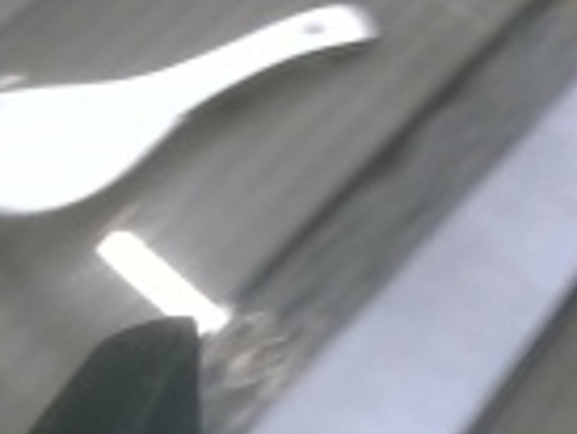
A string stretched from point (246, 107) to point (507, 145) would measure 0.08m.
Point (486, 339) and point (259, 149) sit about 0.09m from each other.
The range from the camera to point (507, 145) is 0.27m.
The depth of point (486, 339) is 0.25m.
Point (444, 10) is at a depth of 0.30m.
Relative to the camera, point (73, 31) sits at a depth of 0.31m.
